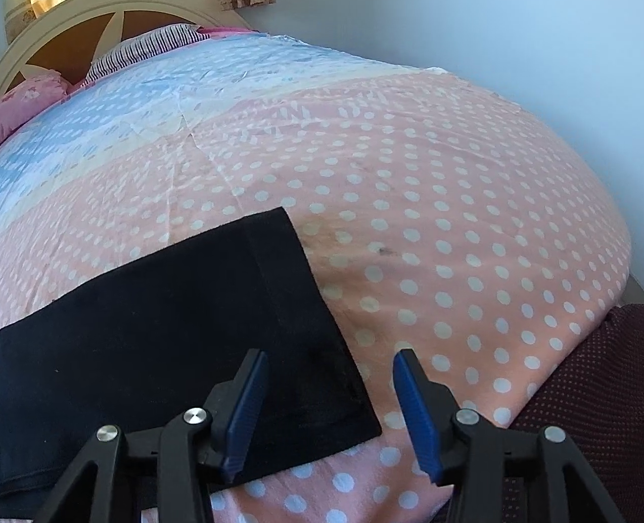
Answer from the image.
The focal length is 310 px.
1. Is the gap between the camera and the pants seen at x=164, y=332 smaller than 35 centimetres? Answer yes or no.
yes
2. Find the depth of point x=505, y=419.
around 12.5 centimetres
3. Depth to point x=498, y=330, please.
around 15.4 centimetres
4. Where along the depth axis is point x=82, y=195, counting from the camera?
around 28.3 centimetres
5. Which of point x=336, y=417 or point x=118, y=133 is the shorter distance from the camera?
point x=336, y=417
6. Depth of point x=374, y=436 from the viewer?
around 12.5 centimetres
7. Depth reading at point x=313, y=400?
around 12.8 centimetres
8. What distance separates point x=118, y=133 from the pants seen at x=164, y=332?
around 44.6 centimetres
